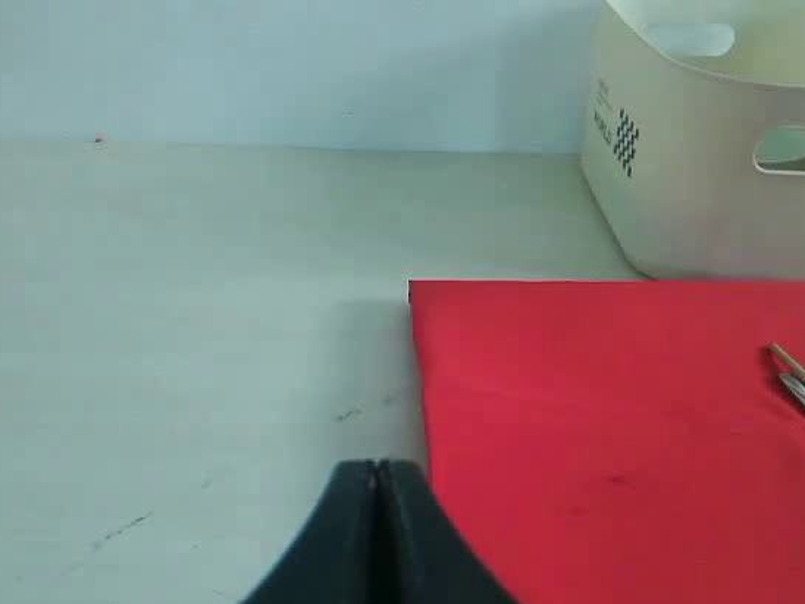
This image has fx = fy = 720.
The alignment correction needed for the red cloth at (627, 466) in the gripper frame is 11.7 centimetres right and 11.2 centimetres down.
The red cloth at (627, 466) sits 25.4 centimetres from the gripper's fingertips.
